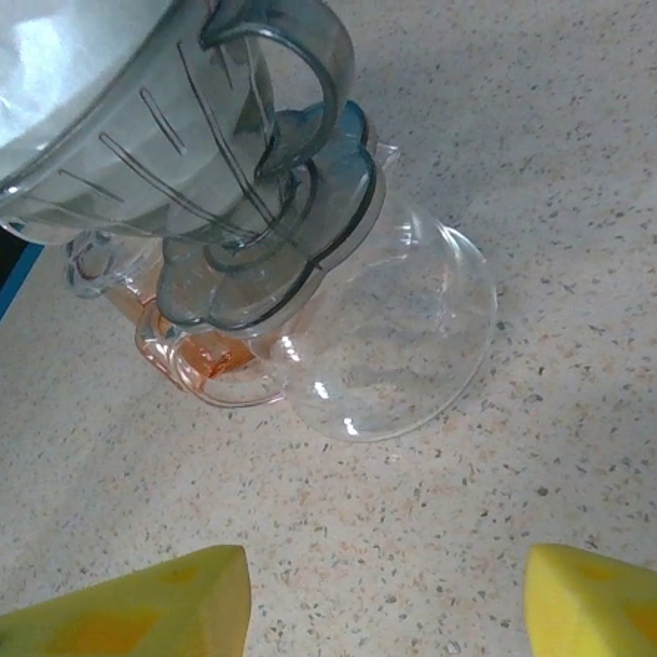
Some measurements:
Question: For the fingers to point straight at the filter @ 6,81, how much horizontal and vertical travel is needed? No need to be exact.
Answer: Left: 76 mm, up: 72 mm

